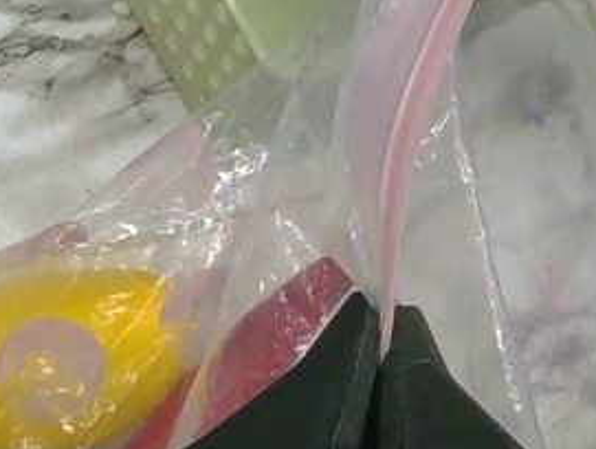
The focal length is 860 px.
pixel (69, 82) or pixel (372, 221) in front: pixel (372, 221)
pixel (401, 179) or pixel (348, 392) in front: pixel (348, 392)
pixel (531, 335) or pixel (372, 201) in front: pixel (372, 201)
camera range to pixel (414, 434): 0.09 meters
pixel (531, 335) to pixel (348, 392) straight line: 0.38 meters
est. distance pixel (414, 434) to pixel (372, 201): 0.06 meters
